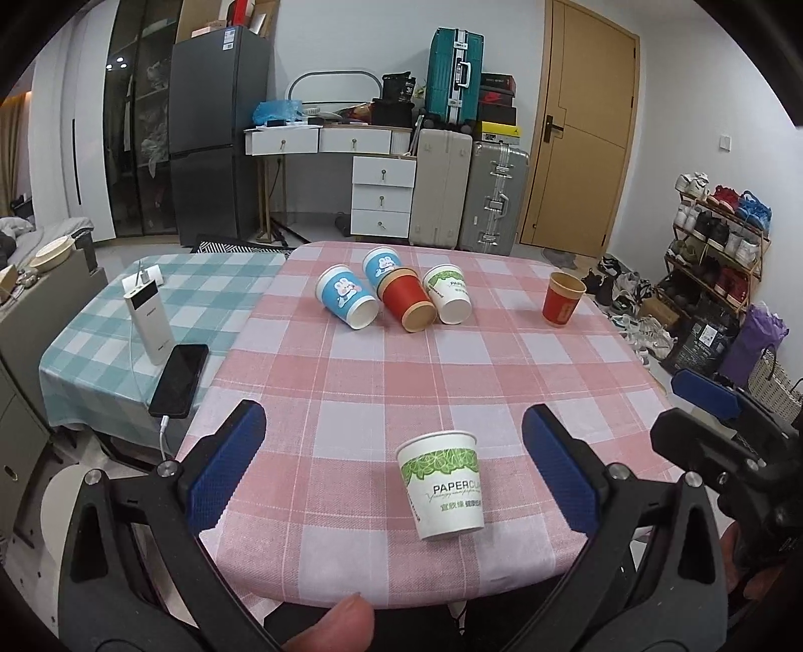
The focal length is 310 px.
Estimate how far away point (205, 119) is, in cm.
131.3
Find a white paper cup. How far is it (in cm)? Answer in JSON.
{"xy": [441, 483], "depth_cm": 21.1}
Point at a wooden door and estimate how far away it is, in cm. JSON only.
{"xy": [577, 131], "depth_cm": 183.3}
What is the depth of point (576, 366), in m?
0.431
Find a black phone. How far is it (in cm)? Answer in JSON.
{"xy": [180, 379], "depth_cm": 42.3}
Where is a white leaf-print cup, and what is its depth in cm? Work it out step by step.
Position in the image: (449, 294)
Edge pixels: (436, 265), (462, 321)
Apparent span = sqrt((462 - 436)^2 + (321 - 265)^2) = 62 px
True span: about 10.4 cm
Distance from the camera = focal length * true span / apparent span = 310 * 10.4 / 62 = 52.0 cm
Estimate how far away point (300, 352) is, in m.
0.409
